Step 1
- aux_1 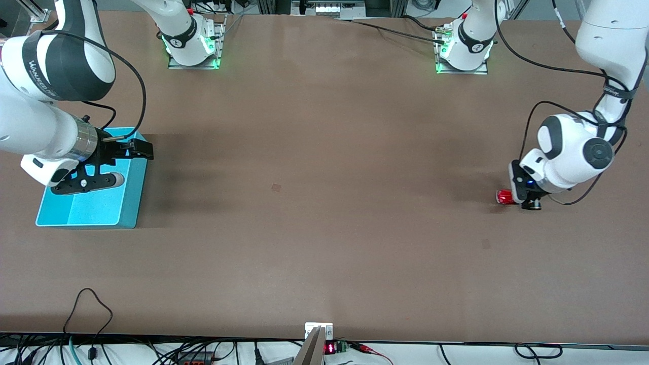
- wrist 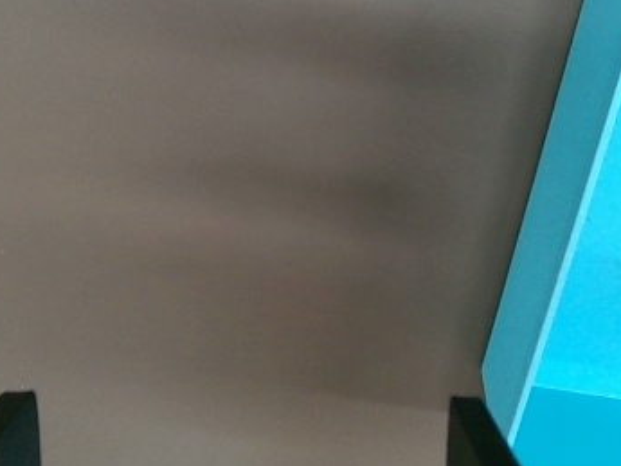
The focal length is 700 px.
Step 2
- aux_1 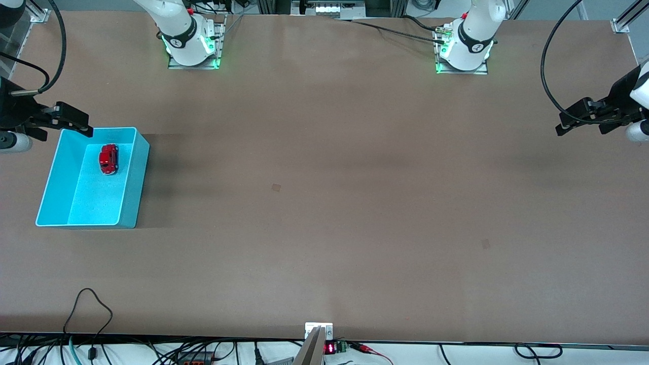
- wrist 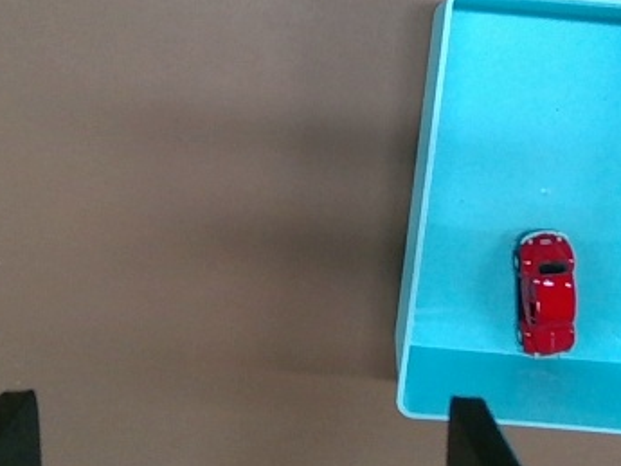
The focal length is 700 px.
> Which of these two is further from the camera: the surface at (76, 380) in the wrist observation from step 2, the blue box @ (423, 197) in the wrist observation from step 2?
surface at (76, 380) in the wrist observation from step 2
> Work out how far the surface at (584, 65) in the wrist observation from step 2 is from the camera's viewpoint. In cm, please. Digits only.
55.6
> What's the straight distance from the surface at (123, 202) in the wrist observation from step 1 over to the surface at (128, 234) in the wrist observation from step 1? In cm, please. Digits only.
2.4
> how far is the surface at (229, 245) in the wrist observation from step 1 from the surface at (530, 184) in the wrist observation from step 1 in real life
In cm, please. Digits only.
20.7
